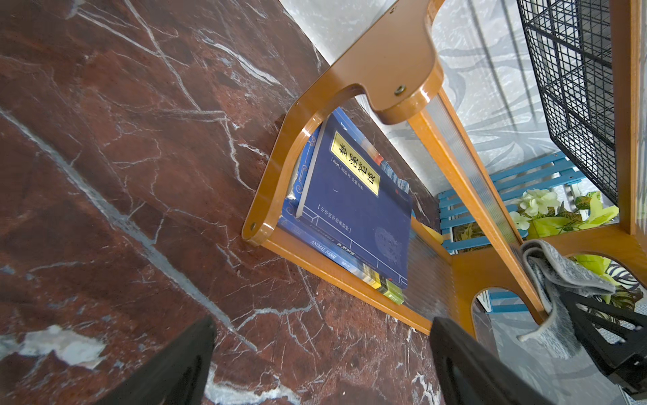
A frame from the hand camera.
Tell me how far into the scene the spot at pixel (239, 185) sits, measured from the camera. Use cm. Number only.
21.3
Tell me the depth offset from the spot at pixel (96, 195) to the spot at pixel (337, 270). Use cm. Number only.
9.6
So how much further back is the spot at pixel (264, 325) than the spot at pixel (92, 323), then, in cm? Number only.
6.7
